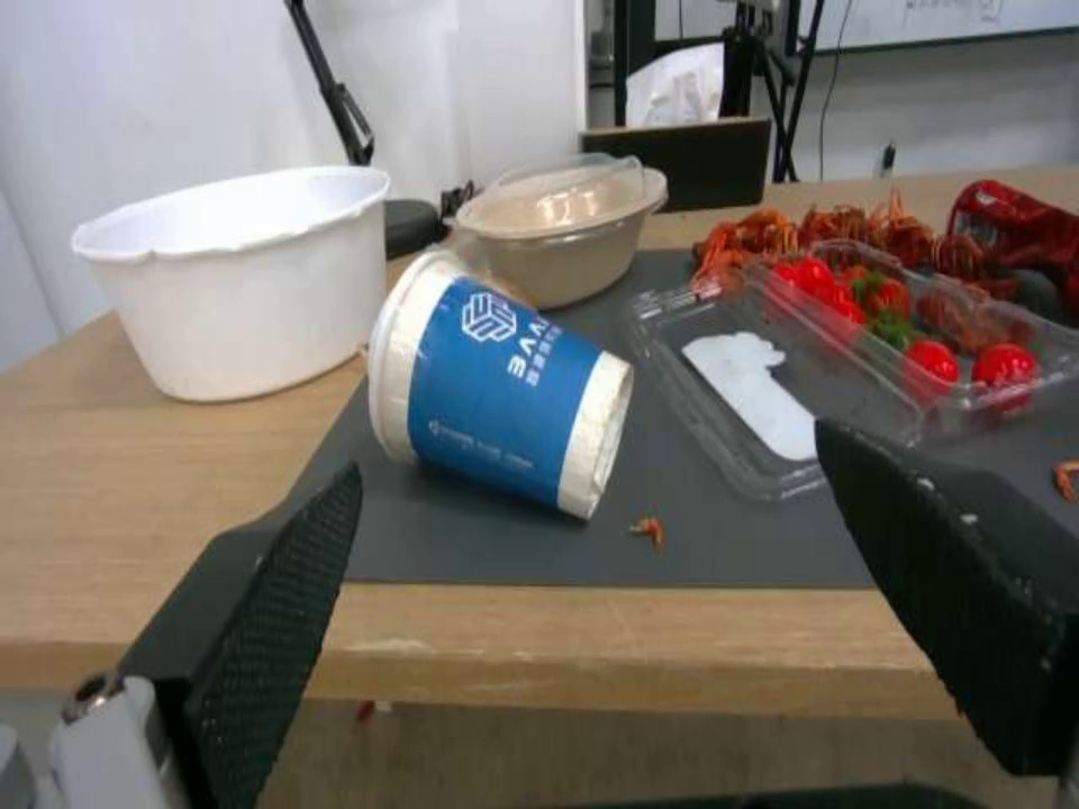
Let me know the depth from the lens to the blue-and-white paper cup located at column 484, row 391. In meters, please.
About 0.260 meters.

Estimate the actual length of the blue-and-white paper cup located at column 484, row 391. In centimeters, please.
13.2 centimeters.

